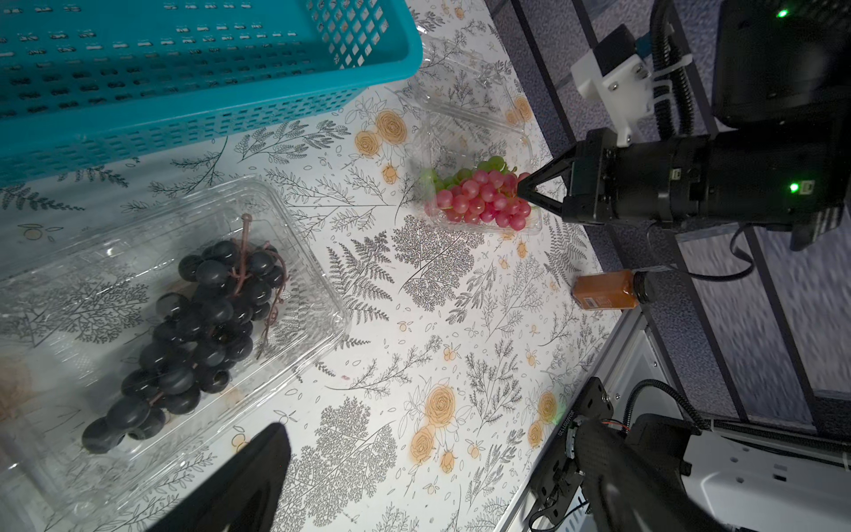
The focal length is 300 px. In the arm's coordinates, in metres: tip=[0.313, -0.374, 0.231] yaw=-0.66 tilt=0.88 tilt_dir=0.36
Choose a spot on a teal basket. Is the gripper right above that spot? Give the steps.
Teal basket: pixel (125, 80)
Spot straight below the gripper: (304, 377)
Error right in the picture ≈ -0.150 m
Error up in the picture ≈ 0.210 m
Picture right, in the arm's axes = (cos(yaw), sin(yaw)) = (cos(-0.66), sin(-0.66)) = (0.790, -0.613)
Picture up, in the arm's axes = (-sin(yaw), cos(yaw)) = (0.613, 0.790)
Move = error right × picture right + error up × picture up = -0.150 × (0.790, -0.613) + 0.210 × (0.613, 0.790) = (0.010, 0.258) m
Goal = tip + move = (0.313, -0.374) + (0.010, 0.258) = (0.323, -0.116) m
Distance to move = √(0.010² + 0.258²) = 0.258 m
Lined up (within 0.02 m)? 0.258 ≥ 0.02, so no
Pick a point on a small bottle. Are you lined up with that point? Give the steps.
Small bottle: pixel (622, 289)
Spot straight below the gripper: (304, 377)
Error right in the picture ≈ 0.402 m
Error up in the picture ≈ 0.098 m
Picture right, in the arm's axes = (cos(yaw), sin(yaw)) = (cos(-0.66), sin(-0.66)) = (0.790, -0.613)
Picture up, in the arm's axes = (-sin(yaw), cos(yaw)) = (0.613, 0.790)
Move = error right × picture right + error up × picture up = 0.402 × (0.790, -0.613) + 0.098 × (0.613, 0.790) = (0.378, -0.169) m
Goal = tip + move = (0.313, -0.374) + (0.378, -0.169) = (0.691, -0.543) m
Distance to move = √(0.378² + (-0.169)²) = 0.414 m
Lined up (within 0.02 m)? 0.414 ≥ 0.02, so no
